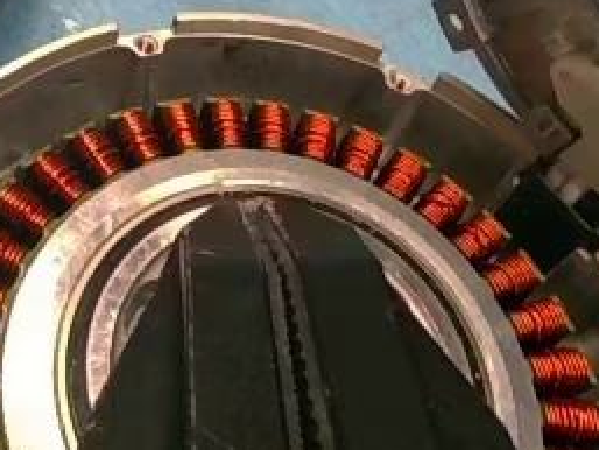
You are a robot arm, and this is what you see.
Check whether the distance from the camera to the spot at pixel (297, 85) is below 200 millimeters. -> yes
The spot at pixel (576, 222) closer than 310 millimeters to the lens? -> yes
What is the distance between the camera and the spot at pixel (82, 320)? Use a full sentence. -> From the look of it, the spot at pixel (82, 320) is 103 millimeters from the camera.
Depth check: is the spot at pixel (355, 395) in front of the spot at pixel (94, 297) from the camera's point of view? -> yes
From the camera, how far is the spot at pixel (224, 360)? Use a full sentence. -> The spot at pixel (224, 360) has a depth from the camera of 72 millimeters.
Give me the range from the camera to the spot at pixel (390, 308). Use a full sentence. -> The range from the camera to the spot at pixel (390, 308) is 80 millimeters.
